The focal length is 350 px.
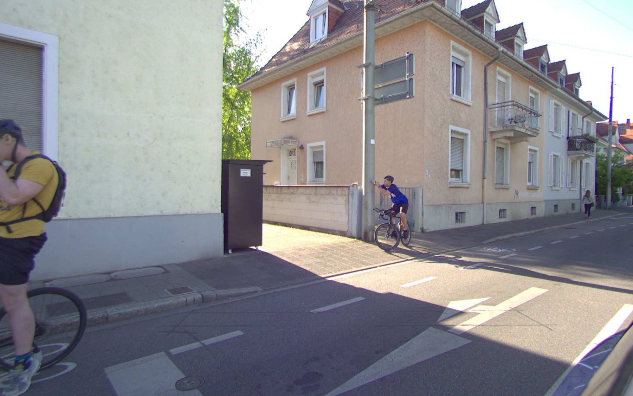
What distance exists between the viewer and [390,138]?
13264 millimetres

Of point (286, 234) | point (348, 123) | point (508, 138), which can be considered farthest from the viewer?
point (508, 138)

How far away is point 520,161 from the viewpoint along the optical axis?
1790cm

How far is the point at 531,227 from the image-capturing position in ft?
45.8

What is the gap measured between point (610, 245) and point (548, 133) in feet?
41.9

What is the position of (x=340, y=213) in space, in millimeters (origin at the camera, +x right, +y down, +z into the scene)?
(708, 436, 10452)

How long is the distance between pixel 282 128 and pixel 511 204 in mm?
11976

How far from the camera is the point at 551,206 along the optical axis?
21.1 meters

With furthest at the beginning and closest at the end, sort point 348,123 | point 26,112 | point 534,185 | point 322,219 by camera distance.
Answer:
point 534,185 > point 348,123 > point 322,219 > point 26,112

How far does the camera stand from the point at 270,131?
19.3m

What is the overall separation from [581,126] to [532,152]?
9.37 metres

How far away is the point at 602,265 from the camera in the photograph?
7.39 metres

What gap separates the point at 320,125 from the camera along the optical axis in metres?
16.2

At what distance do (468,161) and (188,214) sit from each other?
38.6 ft

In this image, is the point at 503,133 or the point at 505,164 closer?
the point at 503,133

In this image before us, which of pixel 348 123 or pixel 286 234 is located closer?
pixel 286 234

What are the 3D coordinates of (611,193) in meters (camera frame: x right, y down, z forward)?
(26.16, -0.43, 31.61)

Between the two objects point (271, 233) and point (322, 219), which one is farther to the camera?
point (322, 219)

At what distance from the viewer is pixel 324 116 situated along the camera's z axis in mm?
15968

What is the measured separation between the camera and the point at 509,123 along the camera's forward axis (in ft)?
49.2

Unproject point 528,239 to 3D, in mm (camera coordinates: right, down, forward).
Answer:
(6765, 1277, 11352)

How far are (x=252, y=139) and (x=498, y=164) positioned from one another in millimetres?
13240

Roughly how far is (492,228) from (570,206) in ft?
48.2
